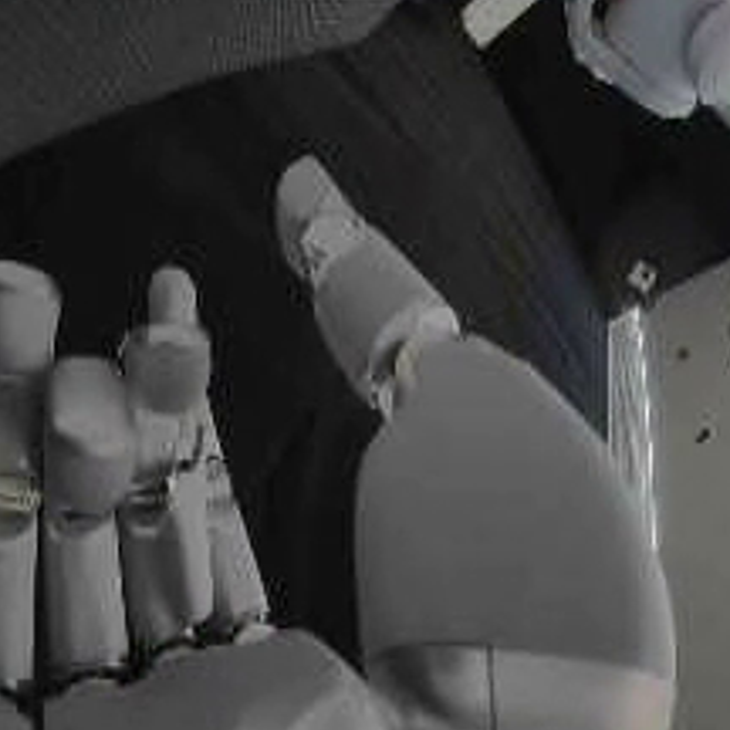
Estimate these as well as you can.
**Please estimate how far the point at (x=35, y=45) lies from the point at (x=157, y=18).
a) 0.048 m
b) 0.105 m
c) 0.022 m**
b) 0.105 m

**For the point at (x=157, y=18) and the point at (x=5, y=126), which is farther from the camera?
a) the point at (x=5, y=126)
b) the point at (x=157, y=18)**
b) the point at (x=157, y=18)

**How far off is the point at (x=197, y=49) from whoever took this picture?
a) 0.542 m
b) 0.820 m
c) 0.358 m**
c) 0.358 m

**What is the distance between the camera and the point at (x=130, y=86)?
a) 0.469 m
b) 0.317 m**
b) 0.317 m

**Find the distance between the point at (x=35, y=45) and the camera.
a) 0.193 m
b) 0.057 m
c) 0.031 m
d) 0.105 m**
a) 0.193 m

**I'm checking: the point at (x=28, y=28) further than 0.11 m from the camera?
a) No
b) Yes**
b) Yes

